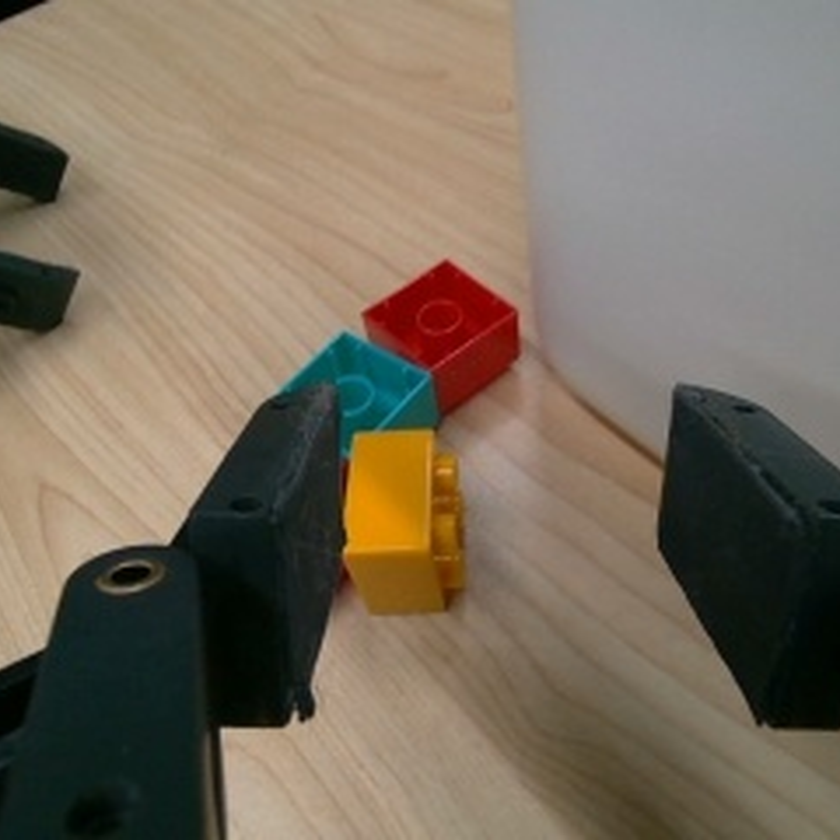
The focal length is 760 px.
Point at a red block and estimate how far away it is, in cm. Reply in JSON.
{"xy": [442, 323], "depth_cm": 21.6}
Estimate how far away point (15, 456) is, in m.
0.23
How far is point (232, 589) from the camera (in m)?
0.07
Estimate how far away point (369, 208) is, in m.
0.28
